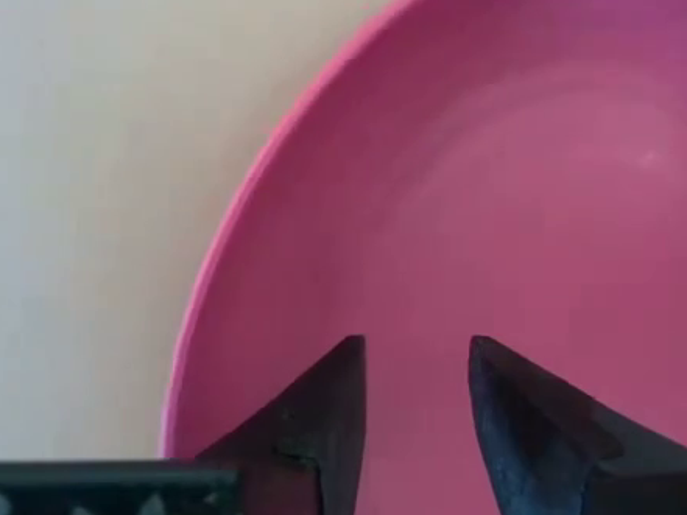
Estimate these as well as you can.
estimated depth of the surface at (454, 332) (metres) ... 0.15
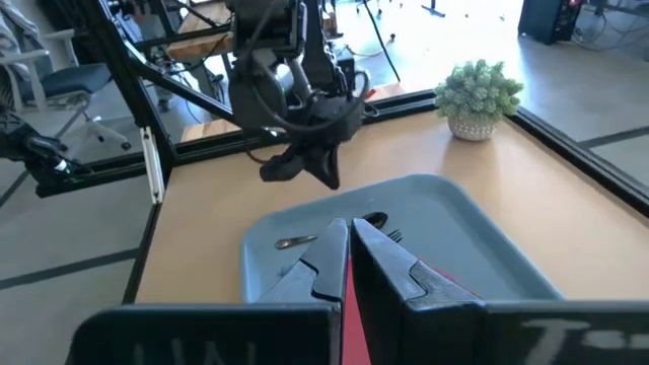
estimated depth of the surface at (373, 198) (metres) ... 0.56
